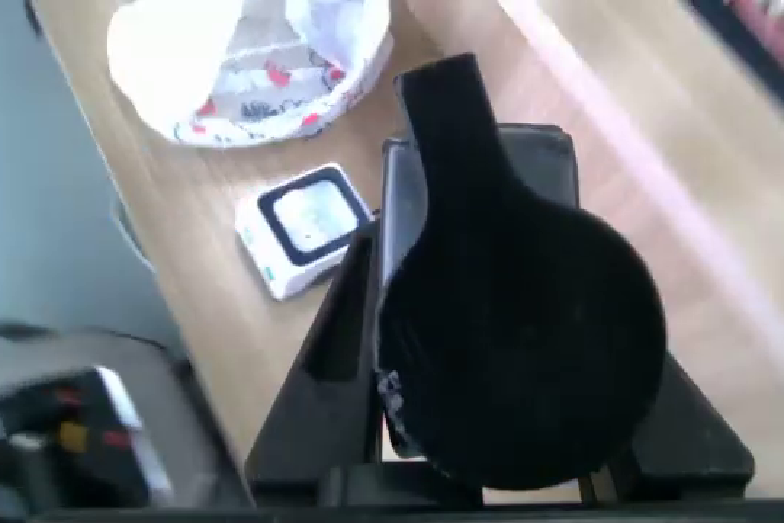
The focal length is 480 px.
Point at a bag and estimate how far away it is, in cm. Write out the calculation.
Pixel: (241, 71)
Edge pixels: (111, 74), (379, 74)
Size in pixels = 379 − 111 = 268 px
True size ≈ 29.1 cm
Distance from the camera = focal length × true size / size in pixels = 480 × 29.1 / 268 = 52.1 cm
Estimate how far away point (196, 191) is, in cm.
49.6
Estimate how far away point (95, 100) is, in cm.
49.8
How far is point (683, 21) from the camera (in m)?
0.443
